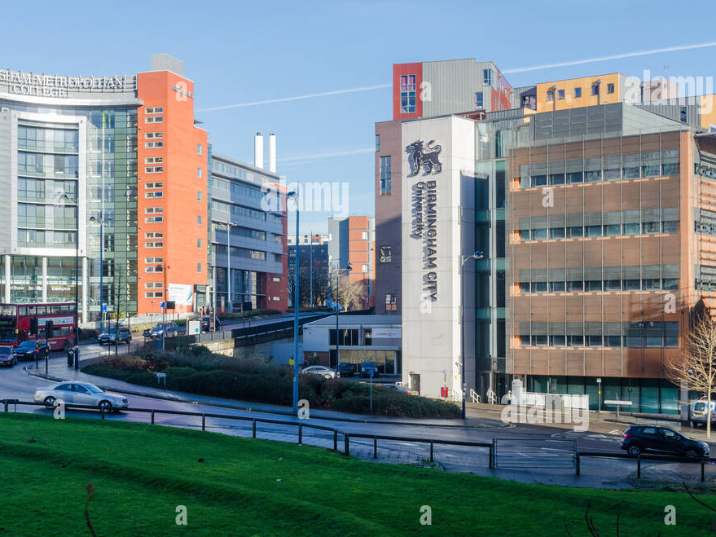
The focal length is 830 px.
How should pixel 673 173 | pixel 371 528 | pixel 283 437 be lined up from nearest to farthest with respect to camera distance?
1. pixel 371 528
2. pixel 283 437
3. pixel 673 173

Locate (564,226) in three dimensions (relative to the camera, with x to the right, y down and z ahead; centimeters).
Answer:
(1456, -296, 5989)

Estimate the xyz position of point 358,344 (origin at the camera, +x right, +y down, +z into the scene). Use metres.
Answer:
(0.04, 6.92, 76.92)

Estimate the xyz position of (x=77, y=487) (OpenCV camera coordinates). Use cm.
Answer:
(-554, 433, 1634)

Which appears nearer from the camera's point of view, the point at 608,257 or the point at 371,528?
the point at 371,528

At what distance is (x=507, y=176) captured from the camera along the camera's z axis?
62.9m

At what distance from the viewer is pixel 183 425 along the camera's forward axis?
31578mm

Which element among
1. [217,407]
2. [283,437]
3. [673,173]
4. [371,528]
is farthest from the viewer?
[673,173]

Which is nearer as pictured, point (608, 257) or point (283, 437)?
point (283, 437)

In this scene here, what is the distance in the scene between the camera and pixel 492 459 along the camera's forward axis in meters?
26.1

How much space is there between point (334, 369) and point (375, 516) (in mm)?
57421

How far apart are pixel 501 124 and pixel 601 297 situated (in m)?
17.2

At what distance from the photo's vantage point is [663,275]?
55.8m

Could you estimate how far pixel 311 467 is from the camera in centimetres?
2122

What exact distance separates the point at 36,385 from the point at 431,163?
108ft

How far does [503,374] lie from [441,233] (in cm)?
1147

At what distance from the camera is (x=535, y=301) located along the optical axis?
6085 cm

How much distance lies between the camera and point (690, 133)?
56.0 metres

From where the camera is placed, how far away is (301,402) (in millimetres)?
47151

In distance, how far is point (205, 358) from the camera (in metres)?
59.1

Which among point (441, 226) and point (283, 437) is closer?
point (283, 437)

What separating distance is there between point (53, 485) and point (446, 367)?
4807 cm

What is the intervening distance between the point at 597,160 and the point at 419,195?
13232mm
